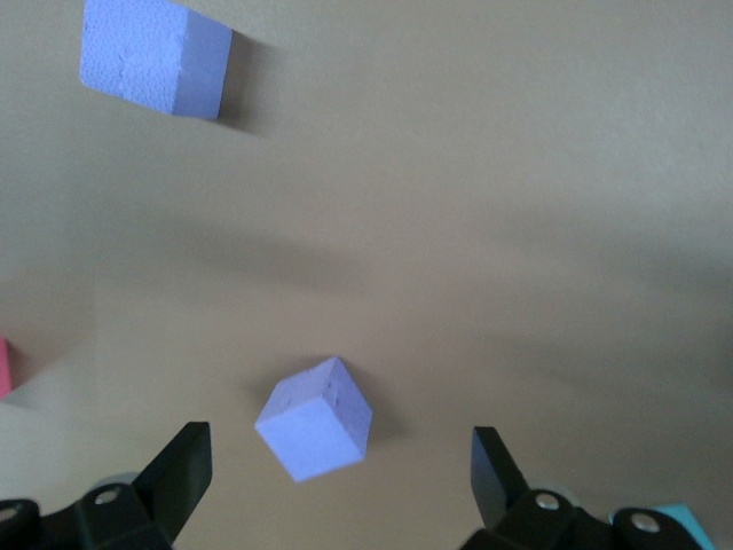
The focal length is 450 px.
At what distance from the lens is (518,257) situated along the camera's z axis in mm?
321

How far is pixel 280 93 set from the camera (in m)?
0.30

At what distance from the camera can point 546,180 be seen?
302 mm

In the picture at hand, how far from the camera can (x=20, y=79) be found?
323 mm

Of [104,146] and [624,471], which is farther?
[624,471]

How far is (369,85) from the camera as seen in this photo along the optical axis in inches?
11.69

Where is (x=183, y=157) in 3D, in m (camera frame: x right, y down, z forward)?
(-0.138, -0.091, 0.327)

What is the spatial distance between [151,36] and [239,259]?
159 mm

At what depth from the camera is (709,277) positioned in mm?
309

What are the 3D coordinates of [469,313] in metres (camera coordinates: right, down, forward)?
(0.076, 0.026, 0.339)

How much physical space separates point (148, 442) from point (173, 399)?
60 mm

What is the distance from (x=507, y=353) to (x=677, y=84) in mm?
211

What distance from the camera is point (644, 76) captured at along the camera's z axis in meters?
0.28

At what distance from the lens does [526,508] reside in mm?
104

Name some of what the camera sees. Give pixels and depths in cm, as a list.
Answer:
- purple block (315, 418): 31.6 cm

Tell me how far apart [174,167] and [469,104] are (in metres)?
0.22

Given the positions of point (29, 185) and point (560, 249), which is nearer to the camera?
point (560, 249)

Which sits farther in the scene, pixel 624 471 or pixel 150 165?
pixel 624 471
